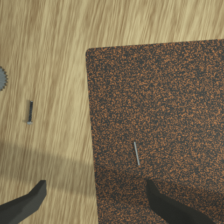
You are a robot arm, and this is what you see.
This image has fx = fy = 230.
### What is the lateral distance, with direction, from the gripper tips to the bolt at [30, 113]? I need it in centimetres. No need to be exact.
14 left

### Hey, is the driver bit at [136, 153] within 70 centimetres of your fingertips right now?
Yes.

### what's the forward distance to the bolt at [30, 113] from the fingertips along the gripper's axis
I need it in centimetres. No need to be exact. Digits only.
27

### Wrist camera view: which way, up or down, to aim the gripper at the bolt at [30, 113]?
up

